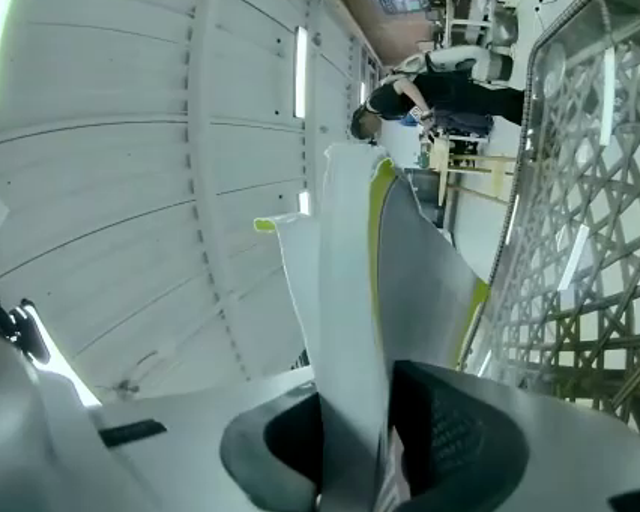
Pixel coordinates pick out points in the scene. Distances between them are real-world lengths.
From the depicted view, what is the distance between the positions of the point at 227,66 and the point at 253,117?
2.171 ft

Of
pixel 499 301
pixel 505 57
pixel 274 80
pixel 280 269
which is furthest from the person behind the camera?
pixel 280 269

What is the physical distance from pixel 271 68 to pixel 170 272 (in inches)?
105.52

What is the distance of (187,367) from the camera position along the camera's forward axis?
7.494ft

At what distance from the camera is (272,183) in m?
3.142

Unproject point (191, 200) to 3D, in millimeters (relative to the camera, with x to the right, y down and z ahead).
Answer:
(-1270, -522, 2159)

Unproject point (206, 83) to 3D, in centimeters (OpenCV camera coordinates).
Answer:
(-108.4, -147.6, 170.2)

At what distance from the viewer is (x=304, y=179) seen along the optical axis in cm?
377.2

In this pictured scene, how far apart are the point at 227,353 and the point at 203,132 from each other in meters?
2.477

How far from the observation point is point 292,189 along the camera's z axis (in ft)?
11.663

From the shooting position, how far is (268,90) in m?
2.605

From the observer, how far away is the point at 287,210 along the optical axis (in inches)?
139.34

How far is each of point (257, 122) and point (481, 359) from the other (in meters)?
3.148

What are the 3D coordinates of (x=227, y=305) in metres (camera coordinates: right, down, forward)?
(-1.076, 0.564, 2.634)

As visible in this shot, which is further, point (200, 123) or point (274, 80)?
point (274, 80)

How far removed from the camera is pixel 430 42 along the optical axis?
3118 mm

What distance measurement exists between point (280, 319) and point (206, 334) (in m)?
1.431

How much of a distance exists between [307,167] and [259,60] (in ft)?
5.828

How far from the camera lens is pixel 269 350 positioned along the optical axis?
3.609 meters

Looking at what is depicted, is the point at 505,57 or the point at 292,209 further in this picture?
the point at 292,209

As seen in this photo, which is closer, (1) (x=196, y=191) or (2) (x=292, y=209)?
(1) (x=196, y=191)

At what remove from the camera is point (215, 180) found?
2349 millimetres

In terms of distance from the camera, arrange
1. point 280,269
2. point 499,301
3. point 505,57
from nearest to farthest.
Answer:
point 499,301, point 505,57, point 280,269
